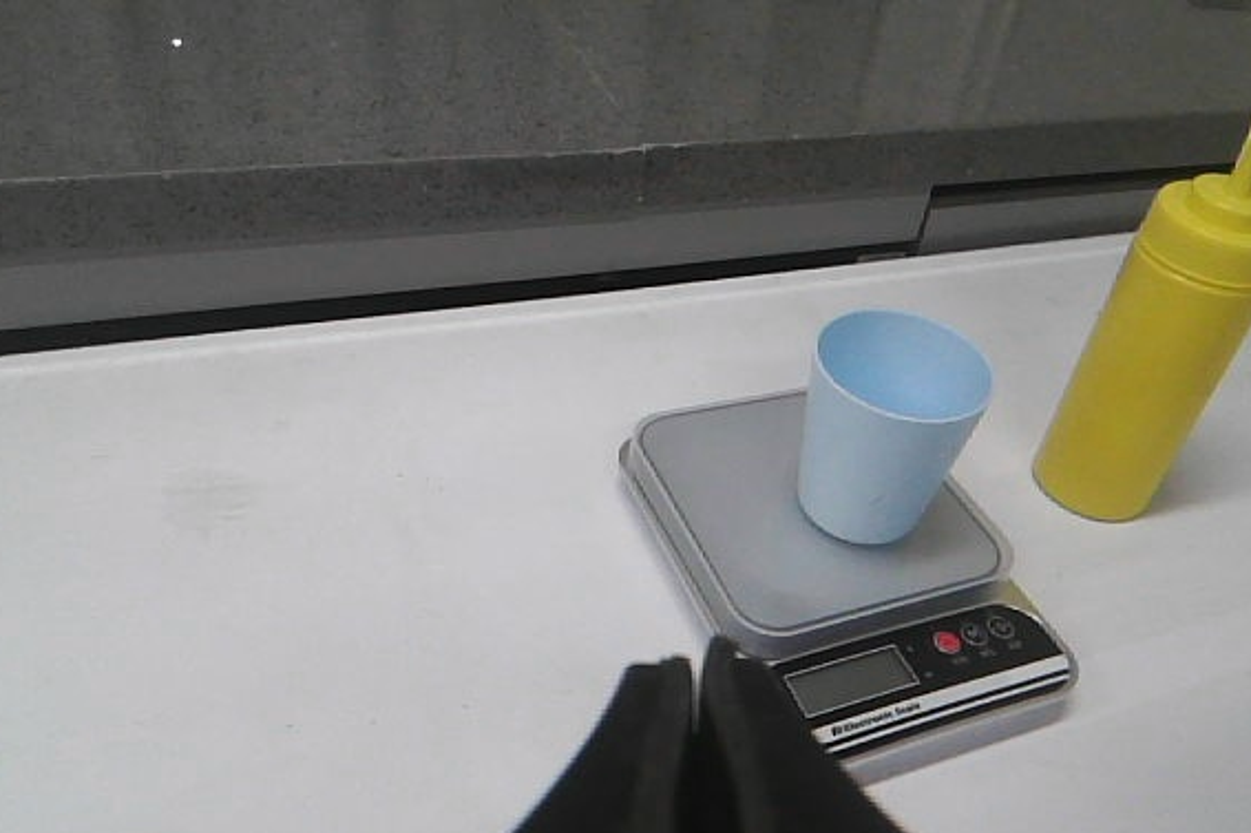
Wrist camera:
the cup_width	65 millimeters
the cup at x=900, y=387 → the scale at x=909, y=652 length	116 millimeters
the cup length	101 millimeters
